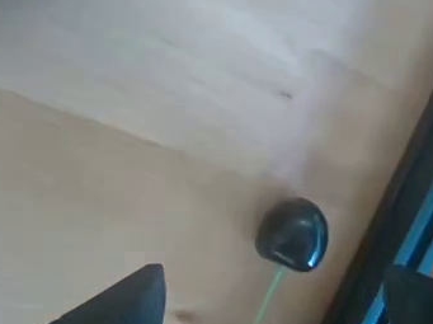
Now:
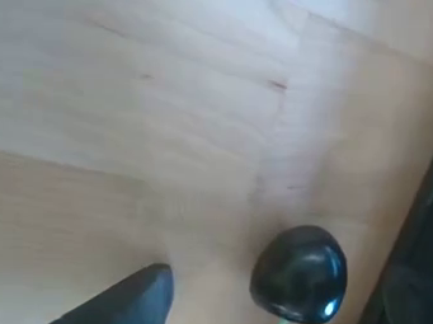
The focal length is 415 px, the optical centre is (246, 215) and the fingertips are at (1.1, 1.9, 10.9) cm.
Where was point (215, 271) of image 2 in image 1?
[228, 228]
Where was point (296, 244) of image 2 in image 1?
[291, 208]
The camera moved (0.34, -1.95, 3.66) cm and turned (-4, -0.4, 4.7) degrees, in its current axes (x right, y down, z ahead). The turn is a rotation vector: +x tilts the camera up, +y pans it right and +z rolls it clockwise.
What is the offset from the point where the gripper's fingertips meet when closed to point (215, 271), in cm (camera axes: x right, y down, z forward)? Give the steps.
In image 1: (228, 228)
Lens distortion: small
Corrected for the turn = (228, 228) rotated by (4, 0.4, -4.7) degrees = (231, 200)
Shift in y = 200 − 271 = -71 px
Pixels from centre = 200 − 215 = -15 px
Depth = (focal length × move down − pixels from centre × move ahead) / shift = (415 × (-1.95) − (-15) × 3.66) / (-71) = (-809.25 − (-54.9)) / (-71) = -754.35 / (-71) = 10.6 cm
Right of the camera = (x − centre x) × depth / focal length = (215 − 246) × 10.6 / 415 = -0.8 cm
Down from the camera = (y − centre y) × depth / focal length = (271 − 215) × 10.6 / 415 = 1.4 cm
Offset = (right, down, depth) − fingertips = (-0.8, 1.4, 10.6) − (1.1, 1.9, 10.9) = (-1.9, -0.5, -0.3) cm
Between the fingers? yes
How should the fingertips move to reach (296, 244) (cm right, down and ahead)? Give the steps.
In image 1: (291, 208)
Lens distortion: small
Corrected for the turn = (291, 208) rotated by (4, 0.4, -4.7) degrees = (292, 175)
Shift in y = 175 − 244 = -69 px
Pixels from centre = 175 − 215 = -40 px
Depth = (focal length × move down − pixels from centre × move ahead) / shift = (415 × (-1.95) − (-40) × 3.66) / (-69) = (-809.25 − (-146.4)) / (-69) = -662.85 / (-69) = 9.6 cm
Right of the camera = (x − centre x) × depth / focal length = (296 − 246) × 9.6 / 415 = 1.2 cm
Down from the camera = (y − centre y) × depth / focal length = (244 − 215) × 9.6 / 415 = 0.7 cm
Offset = (right, down, depth) − fingertips = (1.2, 0.7, 9.6) − (1.1, 1.9, 10.9) = (0.1, -1.2, -1.3) cm
Between the fingers? maybe
